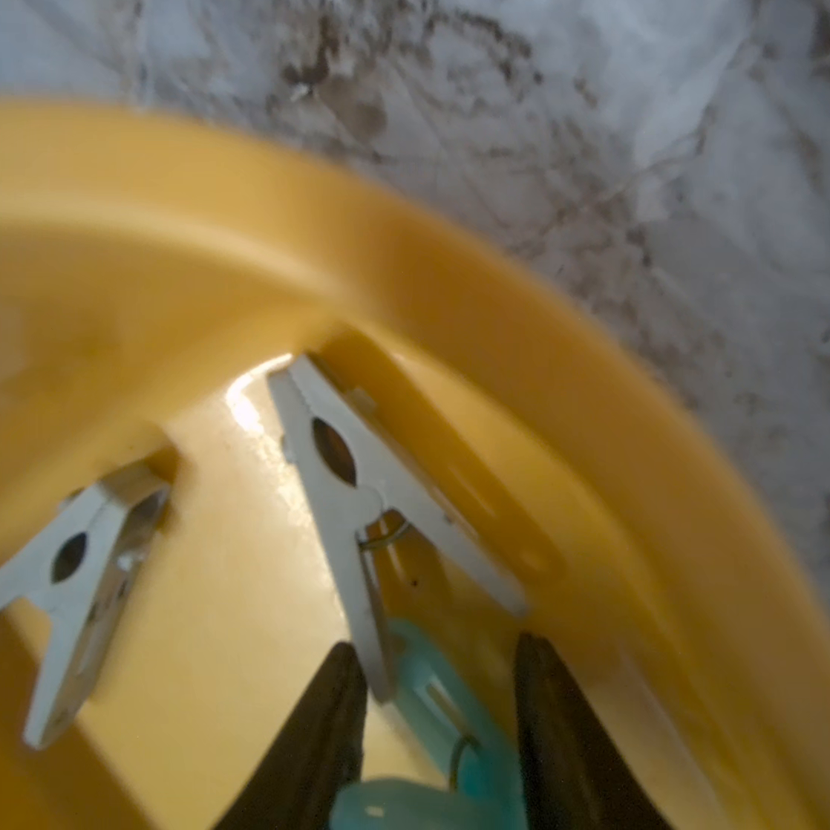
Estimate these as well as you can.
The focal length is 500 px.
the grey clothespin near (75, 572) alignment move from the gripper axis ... 7cm left, then 2cm up
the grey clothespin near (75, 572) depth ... 9cm
